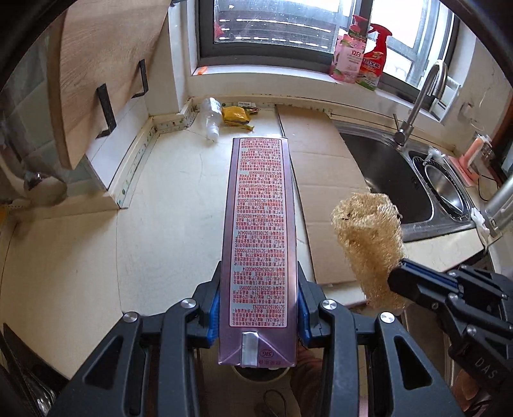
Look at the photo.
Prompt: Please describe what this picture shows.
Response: The picture shows a robotic gripper holding a tall pink package above a light kitchen countertop, with a sink on the right and a window in the background.

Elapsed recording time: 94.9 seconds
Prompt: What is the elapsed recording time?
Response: 94.9 seconds

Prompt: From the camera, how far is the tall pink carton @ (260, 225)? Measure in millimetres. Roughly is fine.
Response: 96

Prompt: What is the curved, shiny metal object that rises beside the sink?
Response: A kitchen faucet

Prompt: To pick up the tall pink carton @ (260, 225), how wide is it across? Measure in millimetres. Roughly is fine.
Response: 35

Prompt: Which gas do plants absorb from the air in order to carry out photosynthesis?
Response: Plants absorb carbon dioxide for photosynthesis.

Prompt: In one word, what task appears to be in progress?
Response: Grasping

